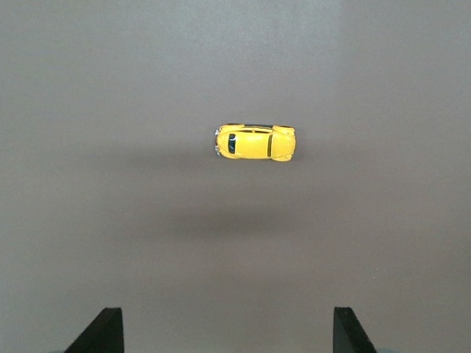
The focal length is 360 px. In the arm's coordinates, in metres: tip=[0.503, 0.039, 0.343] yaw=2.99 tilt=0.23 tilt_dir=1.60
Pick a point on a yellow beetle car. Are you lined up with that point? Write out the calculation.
Yellow beetle car: at (237, 141)
Where the gripper would land: (233, 151)
Offset right in the image ≈ 0.006 m
Offset up in the image ≈ 0.013 m
Image right, in the arm's axes = (cos(yaw), sin(yaw)) = (cos(2.99), sin(2.99)) = (-0.989, 0.151)
Image up, in the arm's axes = (-sin(yaw), cos(yaw)) = (-0.151, -0.989)
Move = offset right × image right + offset up × image up = 0.006 × (-0.989, 0.151) + 0.013 × (-0.151, -0.989) = (-0.008, -0.012) m
Goal = tip + move = (0.503, 0.039) + (-0.008, -0.012) = (0.495, 0.027) m
Length of the move = √((-0.008)² + (-0.012)²) = 0.014 m
Lined up (within 0.02 m)? 0.014 < 0.02, so yes
